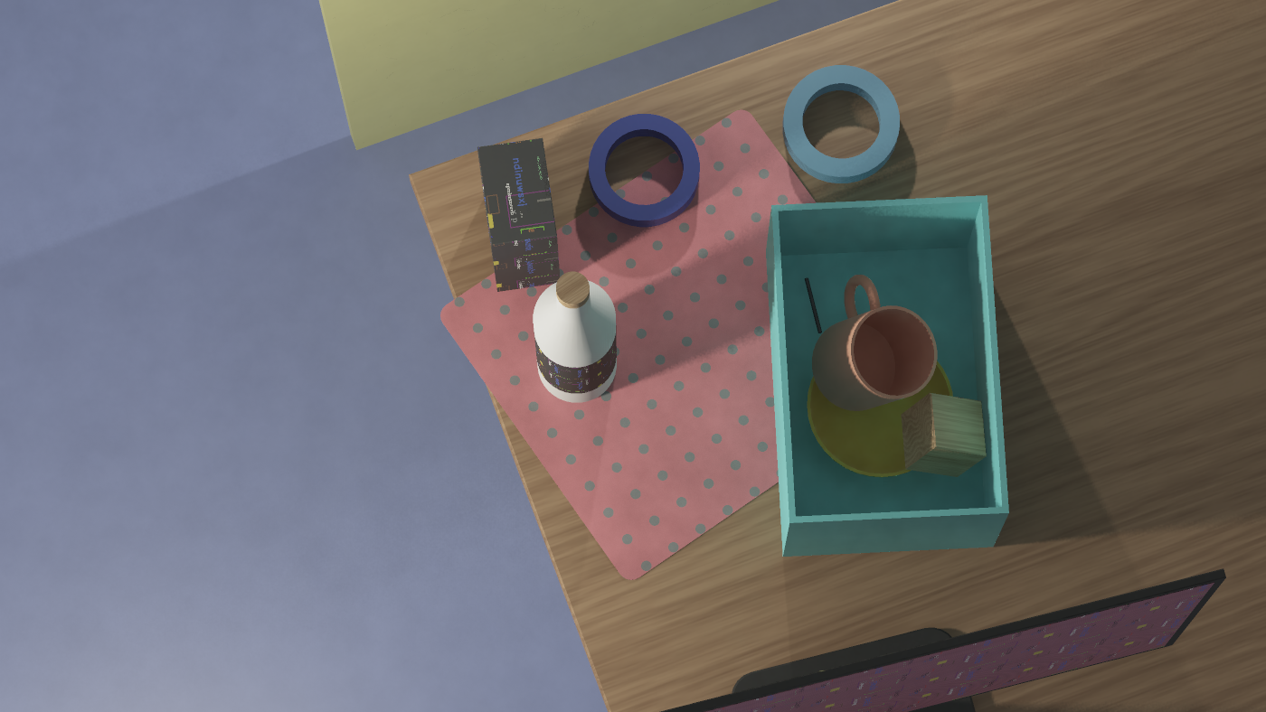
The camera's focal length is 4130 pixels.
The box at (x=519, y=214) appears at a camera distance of 3.8 m.
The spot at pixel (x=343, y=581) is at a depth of 4.8 m.
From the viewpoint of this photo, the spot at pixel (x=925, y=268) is 4.0 m away.
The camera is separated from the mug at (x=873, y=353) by 3.9 m.
